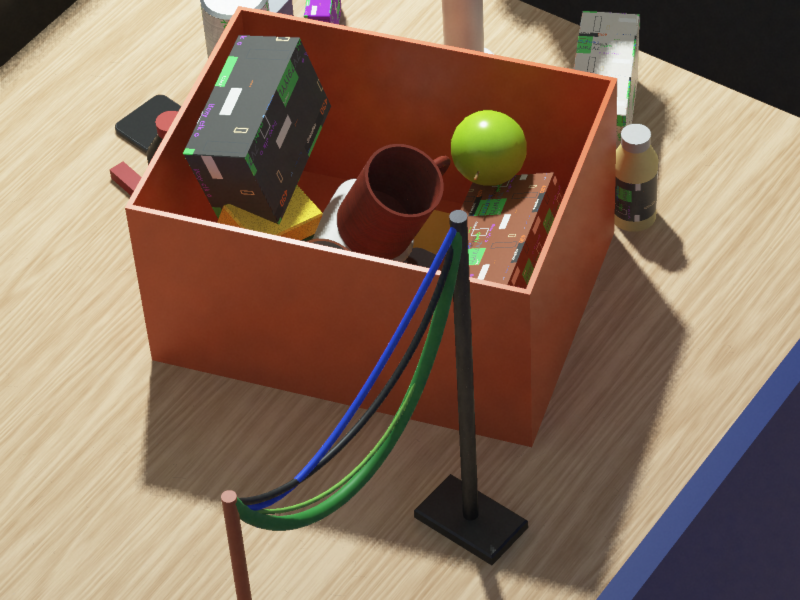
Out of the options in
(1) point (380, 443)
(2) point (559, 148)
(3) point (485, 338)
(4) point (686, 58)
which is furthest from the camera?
(4) point (686, 58)

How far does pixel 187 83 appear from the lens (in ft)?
9.483

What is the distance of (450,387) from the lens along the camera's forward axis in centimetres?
249.0

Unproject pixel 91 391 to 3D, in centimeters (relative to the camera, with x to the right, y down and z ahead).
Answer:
(-30.9, 9.2, 259.1)

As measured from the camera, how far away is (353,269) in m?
2.410

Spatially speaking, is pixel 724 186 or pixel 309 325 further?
pixel 724 186

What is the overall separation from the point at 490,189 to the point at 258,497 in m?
0.579

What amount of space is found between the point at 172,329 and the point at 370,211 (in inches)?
9.49

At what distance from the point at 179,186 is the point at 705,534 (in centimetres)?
91.0

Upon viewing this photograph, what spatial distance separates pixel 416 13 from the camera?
116.23 inches

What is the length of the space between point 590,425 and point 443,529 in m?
0.196

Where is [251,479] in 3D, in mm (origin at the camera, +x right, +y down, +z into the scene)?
(-144, 174, 2506)

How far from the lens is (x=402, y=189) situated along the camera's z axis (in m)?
2.571

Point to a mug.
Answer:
(391,200)

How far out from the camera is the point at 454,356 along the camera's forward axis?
2454 millimetres

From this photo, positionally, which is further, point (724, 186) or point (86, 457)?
point (724, 186)

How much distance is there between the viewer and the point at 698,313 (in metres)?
2.624

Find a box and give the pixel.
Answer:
(258,127)

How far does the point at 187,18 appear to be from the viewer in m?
2.964
